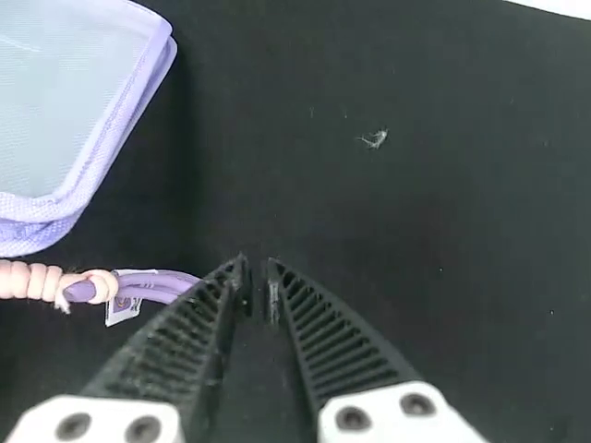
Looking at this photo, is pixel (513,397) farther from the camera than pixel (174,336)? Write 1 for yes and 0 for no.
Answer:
1
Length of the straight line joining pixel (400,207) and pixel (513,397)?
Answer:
Approx. 15.4 cm.
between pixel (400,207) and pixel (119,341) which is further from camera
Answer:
Pixel (400,207).
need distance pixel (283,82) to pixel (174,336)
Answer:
Approx. 25.2 cm.
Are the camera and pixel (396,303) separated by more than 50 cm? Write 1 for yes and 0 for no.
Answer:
0
